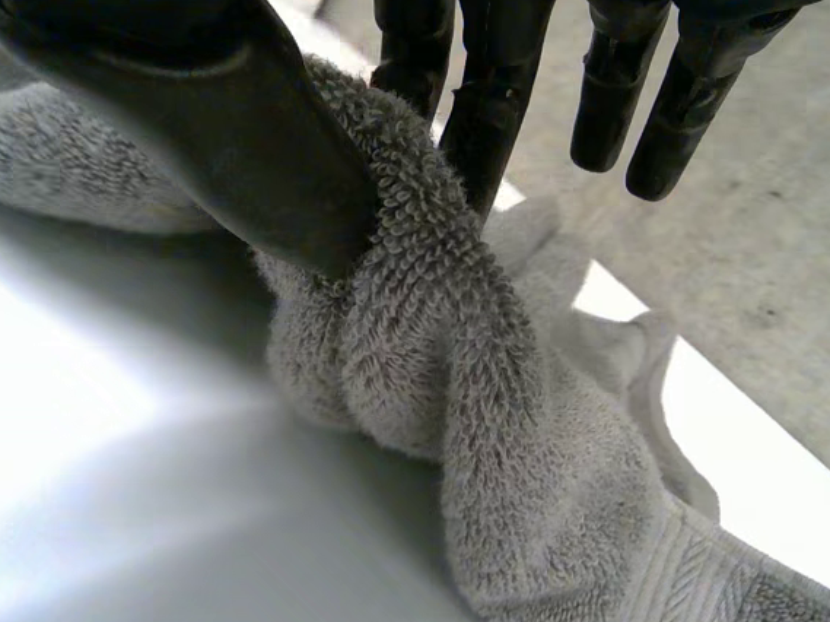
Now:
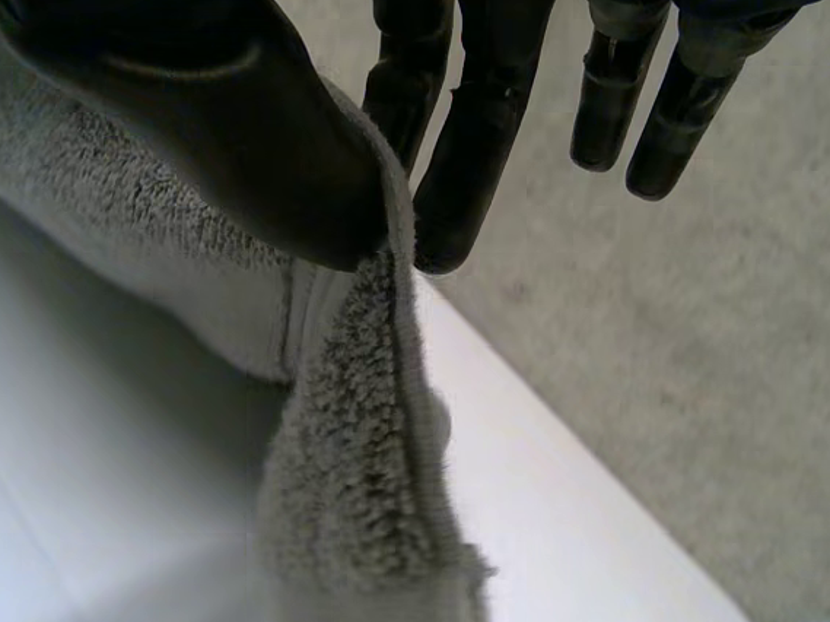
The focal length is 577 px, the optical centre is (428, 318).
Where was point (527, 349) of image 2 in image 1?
[778, 382]
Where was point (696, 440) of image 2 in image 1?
out of view
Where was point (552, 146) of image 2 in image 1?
[811, 141]
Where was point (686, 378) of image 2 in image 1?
out of view
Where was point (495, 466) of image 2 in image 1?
[799, 533]
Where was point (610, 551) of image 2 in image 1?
out of view
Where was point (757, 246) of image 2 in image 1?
out of view
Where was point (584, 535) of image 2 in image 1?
out of view
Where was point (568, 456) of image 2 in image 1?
out of view
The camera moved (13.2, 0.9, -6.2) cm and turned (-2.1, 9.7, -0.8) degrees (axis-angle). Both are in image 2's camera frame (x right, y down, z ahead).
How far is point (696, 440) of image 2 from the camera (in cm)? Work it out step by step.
In image 1: out of view, so can't triangulate
Estimated depth ≈ 61.4 cm
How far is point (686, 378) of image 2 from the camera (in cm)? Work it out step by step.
In image 1: out of view, so can't triangulate
Estimated depth ≈ 61.4 cm
